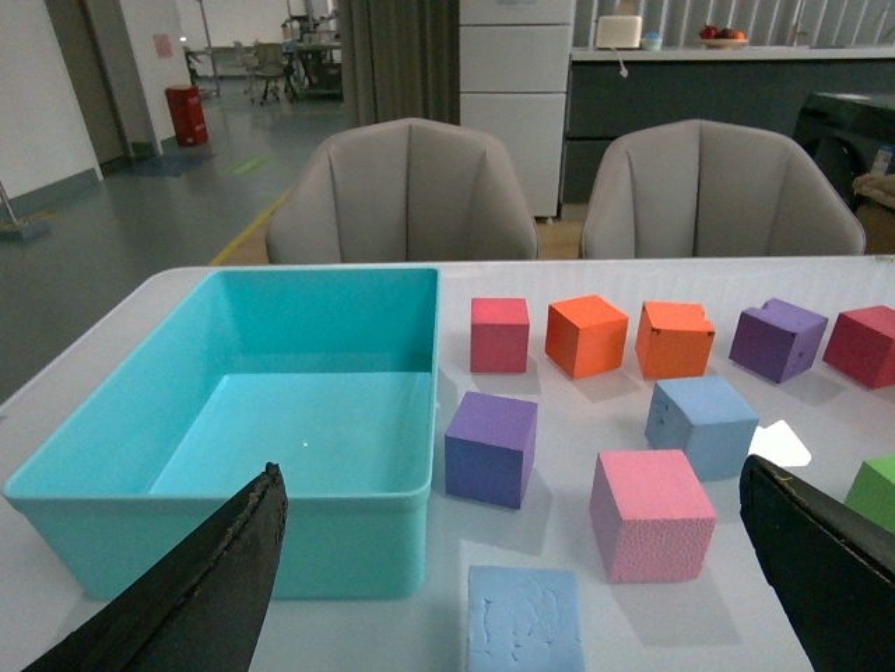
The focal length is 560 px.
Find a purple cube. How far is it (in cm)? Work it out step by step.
Position in the image: (490, 437)
Edges: (480, 501), (498, 396)
Span in the image = sqrt((498 - 480)**2 + (501 - 396)**2) = 107 px
Real span ~ 8.1 cm
Distance = focal length * real span / span in the image = 560 * 8.1 / 107 = 42.4 cm
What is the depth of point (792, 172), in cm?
95.8
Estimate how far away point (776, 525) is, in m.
0.090
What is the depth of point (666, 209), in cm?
100.0
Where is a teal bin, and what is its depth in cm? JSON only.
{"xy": [299, 370], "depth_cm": 59.0}
